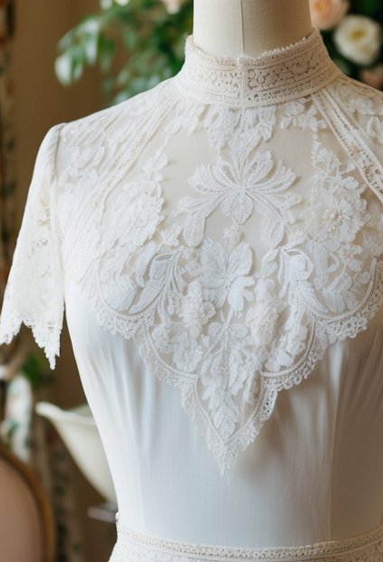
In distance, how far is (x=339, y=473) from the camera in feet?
4.18

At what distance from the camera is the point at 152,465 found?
4.29 ft

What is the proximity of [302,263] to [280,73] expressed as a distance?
247 millimetres

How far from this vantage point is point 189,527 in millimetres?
1290

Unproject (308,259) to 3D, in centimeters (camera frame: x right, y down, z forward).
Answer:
(12, -2, 125)

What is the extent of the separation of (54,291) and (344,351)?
42cm

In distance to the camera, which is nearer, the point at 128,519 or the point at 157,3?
the point at 128,519

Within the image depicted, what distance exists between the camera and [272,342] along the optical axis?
4.03 ft

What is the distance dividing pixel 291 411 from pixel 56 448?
2131mm

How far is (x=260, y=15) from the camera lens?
1359mm

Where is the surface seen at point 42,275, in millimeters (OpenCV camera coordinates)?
(-187, -6, 1495)

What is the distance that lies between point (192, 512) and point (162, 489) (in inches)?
1.7

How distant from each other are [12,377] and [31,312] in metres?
1.67

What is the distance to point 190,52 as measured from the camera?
1.42m

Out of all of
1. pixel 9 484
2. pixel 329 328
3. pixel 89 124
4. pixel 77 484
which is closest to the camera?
pixel 329 328

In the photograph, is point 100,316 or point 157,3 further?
point 157,3

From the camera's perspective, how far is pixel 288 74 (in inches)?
53.7

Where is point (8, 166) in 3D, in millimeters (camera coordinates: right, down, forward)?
(-490, -305, 3219)

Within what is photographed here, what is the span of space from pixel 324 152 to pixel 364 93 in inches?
5.2

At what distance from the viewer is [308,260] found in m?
1.25

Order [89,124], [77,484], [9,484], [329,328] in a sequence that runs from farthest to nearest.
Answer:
[77,484] > [9,484] > [89,124] > [329,328]

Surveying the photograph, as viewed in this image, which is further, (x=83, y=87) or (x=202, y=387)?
(x=83, y=87)

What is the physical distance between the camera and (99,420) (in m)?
1.39
